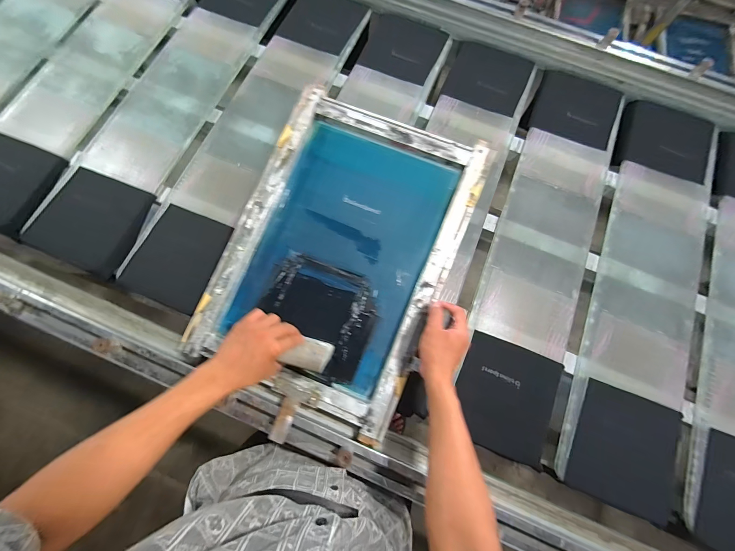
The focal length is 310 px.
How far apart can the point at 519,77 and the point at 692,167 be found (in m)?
0.420

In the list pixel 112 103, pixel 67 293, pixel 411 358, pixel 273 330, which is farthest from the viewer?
pixel 112 103

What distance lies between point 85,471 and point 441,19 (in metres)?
1.091

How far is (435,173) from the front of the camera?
0.588 metres

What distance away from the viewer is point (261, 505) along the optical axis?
32.7 cm

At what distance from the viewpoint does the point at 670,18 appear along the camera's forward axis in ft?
3.869

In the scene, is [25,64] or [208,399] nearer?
[208,399]

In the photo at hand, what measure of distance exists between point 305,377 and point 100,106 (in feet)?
2.543

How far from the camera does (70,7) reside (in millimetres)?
780

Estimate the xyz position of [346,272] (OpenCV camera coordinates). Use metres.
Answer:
(-0.040, -0.006, 0.587)

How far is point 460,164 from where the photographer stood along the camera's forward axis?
574 millimetres

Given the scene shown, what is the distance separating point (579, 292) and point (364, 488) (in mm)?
543

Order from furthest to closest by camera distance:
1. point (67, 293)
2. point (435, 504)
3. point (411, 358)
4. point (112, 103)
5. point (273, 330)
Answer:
1. point (112, 103)
2. point (67, 293)
3. point (411, 358)
4. point (273, 330)
5. point (435, 504)

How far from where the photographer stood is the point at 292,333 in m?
0.483

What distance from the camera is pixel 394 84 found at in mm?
729

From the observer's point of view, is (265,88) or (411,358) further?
(265,88)

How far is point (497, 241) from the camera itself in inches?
25.18

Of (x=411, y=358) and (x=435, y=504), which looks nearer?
(x=435, y=504)

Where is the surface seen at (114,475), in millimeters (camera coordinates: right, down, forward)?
(-263, 208, 323)

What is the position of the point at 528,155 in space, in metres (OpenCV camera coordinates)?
(0.357, -0.267, 0.691)

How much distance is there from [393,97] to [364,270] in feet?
1.421

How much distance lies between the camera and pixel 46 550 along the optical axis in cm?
28.6

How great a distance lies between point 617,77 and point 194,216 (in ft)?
3.399
